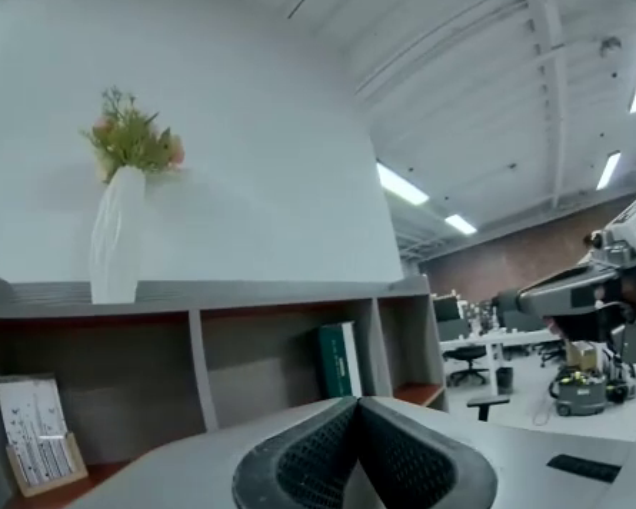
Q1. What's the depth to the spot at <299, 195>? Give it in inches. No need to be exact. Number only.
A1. 22

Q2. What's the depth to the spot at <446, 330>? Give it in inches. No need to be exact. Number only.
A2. 77

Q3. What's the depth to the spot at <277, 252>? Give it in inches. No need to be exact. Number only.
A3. 18

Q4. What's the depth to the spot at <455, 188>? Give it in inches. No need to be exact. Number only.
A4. 108

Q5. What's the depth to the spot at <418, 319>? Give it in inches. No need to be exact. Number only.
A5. 22

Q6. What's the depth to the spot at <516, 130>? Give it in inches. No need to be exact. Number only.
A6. 66

